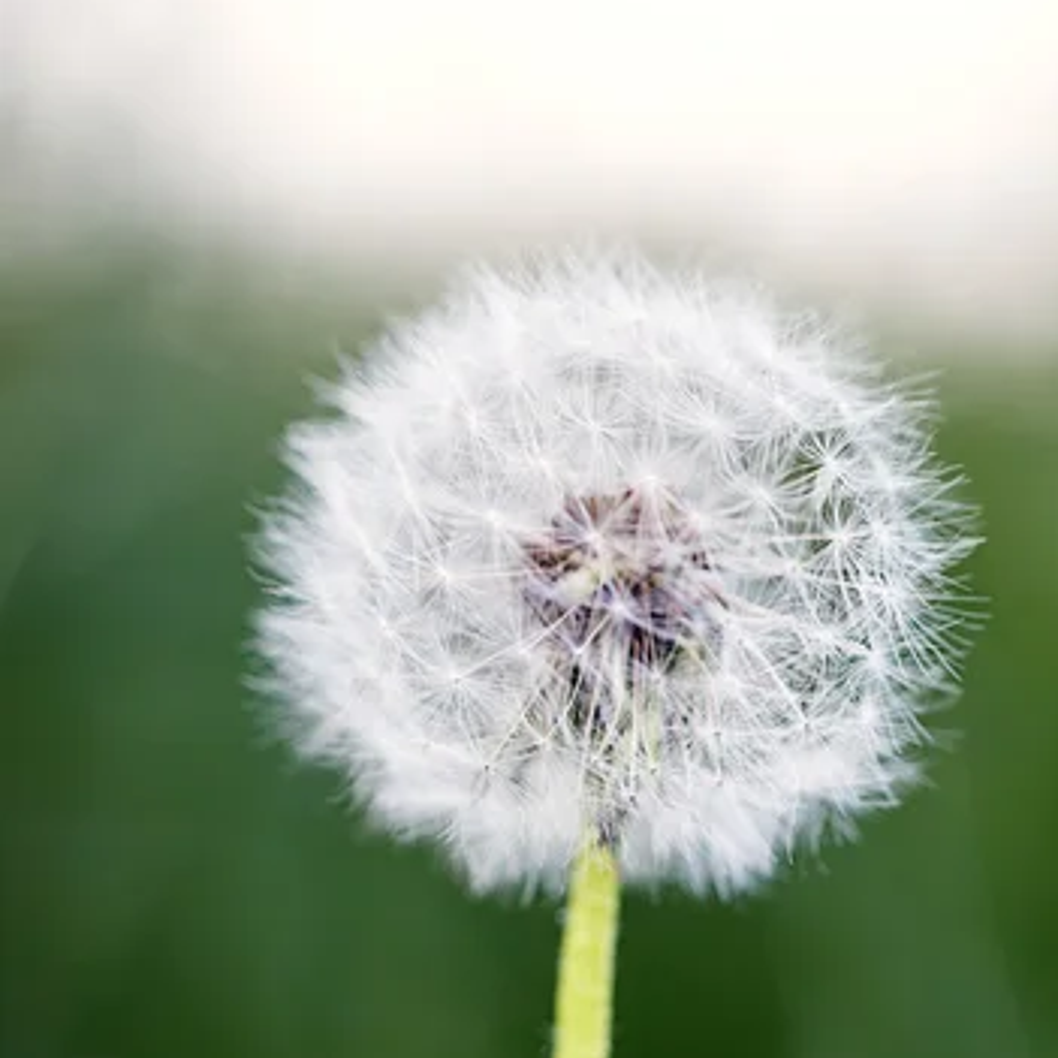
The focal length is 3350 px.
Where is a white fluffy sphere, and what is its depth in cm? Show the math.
Position in the image: (610, 577)
Edge pixels: (266, 559), (947, 595)
Span in pixels = √((947 − 266)² + (595 − 559)²) = 682 px
Physical span ≈ 4.3 cm
Depth = focal length × physical span / span in pixels = 3350 × 4.3 / 682 = 21.1 cm
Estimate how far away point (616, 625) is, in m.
0.197
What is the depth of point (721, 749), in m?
0.204
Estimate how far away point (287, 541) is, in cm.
22.3
